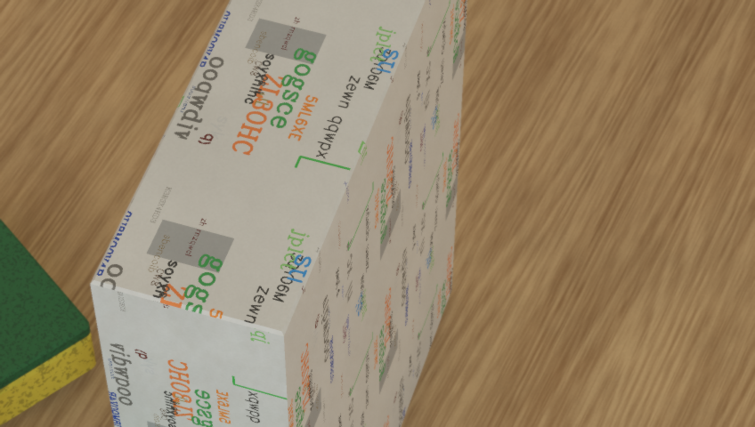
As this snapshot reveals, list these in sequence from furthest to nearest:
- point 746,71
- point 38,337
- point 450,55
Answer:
point 746,71 → point 38,337 → point 450,55

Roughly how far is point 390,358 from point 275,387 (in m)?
0.144

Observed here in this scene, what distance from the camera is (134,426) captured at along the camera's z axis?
599 mm

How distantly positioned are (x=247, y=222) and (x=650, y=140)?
0.309 metres

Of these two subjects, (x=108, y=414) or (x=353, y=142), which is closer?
(x=353, y=142)

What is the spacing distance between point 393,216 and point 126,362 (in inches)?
4.17

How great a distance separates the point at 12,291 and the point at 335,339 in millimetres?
193

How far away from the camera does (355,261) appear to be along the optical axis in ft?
1.983

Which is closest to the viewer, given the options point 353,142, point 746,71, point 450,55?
point 353,142

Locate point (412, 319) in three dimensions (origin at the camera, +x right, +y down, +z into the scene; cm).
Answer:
(1.2, 3.5, 72.4)

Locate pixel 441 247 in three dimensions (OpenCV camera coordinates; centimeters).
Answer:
(2.1, 1.2, 74.4)

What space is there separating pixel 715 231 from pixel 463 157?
9.8 centimetres

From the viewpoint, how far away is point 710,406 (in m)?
0.764

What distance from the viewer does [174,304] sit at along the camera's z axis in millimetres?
545

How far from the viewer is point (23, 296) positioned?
0.758m

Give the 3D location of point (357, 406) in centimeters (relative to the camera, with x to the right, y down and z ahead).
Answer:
(-0.6, 5.8, 66.5)

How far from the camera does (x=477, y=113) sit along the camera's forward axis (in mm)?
844

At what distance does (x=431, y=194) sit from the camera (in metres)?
0.698

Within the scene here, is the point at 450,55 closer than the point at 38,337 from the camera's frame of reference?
Yes

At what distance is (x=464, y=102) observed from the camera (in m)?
0.847

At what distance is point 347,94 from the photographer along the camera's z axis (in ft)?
1.921

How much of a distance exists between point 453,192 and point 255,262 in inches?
7.77

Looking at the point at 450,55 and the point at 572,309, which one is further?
the point at 572,309
